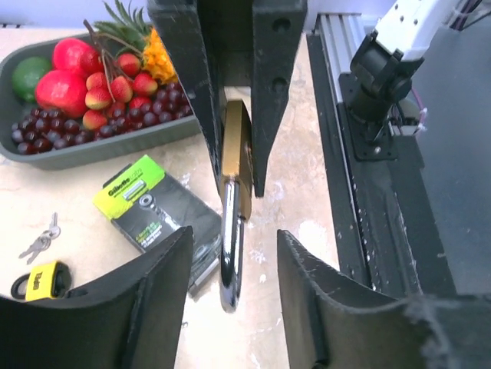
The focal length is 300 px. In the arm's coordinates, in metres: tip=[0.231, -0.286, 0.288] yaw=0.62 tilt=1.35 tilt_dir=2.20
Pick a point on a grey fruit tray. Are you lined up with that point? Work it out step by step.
Grey fruit tray: pixel (135, 141)
Where the gripper would land, going straight down: (233, 236)
Gap right in the image ≈ -0.172 m
Gap up in the image ≈ 0.234 m
Image right, in the arm's axes = (cos(yaw), sin(yaw)) = (cos(0.62), sin(0.62)) = (0.814, 0.581)
Image up, in the arm's axes = (-sin(yaw), cos(yaw)) = (-0.581, 0.814)
Move = gap right × image right + gap up × image up = -0.172 × (0.814, 0.581) + 0.234 × (-0.581, 0.814) = (-0.276, 0.091) m
Target = tip + move = (0.231, -0.286) + (-0.276, 0.091) = (-0.045, -0.195) m
Distance to move = √((-0.276)² + 0.091²) = 0.291 m
Lined up (within 0.02 m)? 0.291 ≥ 0.02, so no
